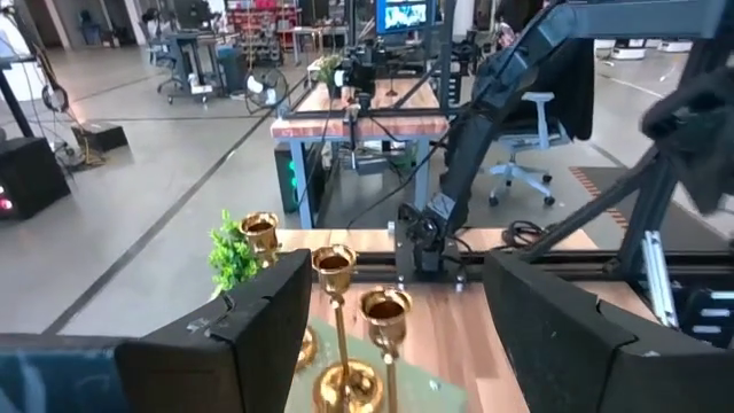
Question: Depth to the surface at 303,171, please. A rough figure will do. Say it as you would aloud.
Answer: Six feet.

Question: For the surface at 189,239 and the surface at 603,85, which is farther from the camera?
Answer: The surface at 603,85.

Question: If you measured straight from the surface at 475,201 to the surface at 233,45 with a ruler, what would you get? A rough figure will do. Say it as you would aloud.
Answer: Thirteen feet.

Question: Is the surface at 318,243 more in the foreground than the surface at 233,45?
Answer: Yep.

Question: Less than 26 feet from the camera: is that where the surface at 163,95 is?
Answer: Yep.

